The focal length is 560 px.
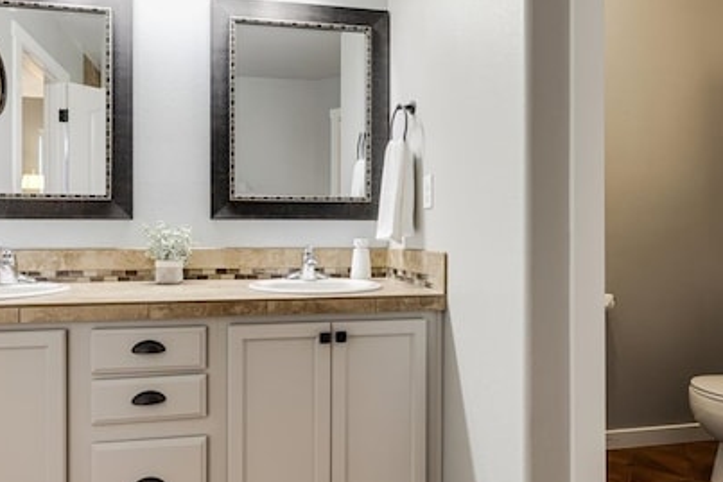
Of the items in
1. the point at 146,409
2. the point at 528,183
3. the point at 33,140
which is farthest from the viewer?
the point at 33,140

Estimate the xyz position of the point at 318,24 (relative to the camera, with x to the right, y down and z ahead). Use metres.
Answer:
(-0.18, -0.90, 2.28)

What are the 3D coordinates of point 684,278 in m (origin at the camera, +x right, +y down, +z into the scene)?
(1.52, 0.18, 2.76)

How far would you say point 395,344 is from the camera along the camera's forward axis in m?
1.81

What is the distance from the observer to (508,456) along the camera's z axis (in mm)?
1447

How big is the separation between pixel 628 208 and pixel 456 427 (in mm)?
1504

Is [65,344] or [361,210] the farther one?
[361,210]

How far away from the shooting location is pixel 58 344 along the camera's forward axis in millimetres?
1520

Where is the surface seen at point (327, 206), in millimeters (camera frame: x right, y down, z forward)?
(-147, -143, 2300)

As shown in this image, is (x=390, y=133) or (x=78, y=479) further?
(x=390, y=133)

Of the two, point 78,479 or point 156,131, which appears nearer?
point 78,479

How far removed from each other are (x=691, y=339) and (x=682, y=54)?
1.35 metres

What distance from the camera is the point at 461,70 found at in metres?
1.69

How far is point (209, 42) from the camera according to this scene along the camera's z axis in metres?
2.17

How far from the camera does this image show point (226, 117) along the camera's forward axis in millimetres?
2180

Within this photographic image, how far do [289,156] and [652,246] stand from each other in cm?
175

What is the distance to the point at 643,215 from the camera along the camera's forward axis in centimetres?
270

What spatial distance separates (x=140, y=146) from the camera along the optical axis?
2.12 m

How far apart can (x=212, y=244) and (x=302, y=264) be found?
1.21ft

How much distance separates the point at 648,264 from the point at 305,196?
165 cm

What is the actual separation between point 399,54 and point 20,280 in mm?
1682

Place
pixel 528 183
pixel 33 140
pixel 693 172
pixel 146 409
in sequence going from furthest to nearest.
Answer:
pixel 693 172, pixel 33 140, pixel 146 409, pixel 528 183

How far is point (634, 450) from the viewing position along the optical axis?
268 centimetres
